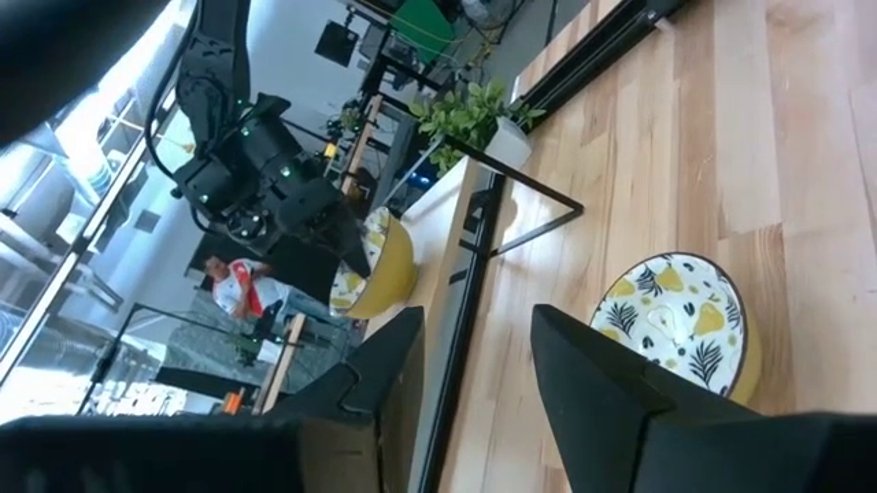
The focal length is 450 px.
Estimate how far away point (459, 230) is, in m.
0.432
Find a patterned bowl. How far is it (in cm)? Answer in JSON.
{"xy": [672, 312], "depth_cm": 32.4}
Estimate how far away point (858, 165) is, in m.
0.269
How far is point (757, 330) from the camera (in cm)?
28.3
